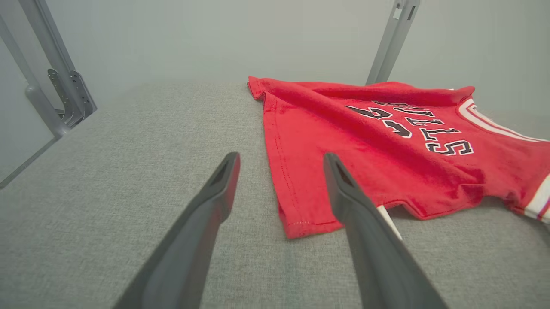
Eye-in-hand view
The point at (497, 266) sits 0.155 meters from the camera.
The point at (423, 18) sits 0.578 meters from the camera.
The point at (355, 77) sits 0.686 meters from the camera.
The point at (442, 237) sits 0.171 meters from the camera.
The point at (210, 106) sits 0.305 meters from the camera.
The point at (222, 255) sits 0.151 meters from the camera.
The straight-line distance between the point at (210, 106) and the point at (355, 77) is 0.552 meters.
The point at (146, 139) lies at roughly 0.241 meters from the camera.
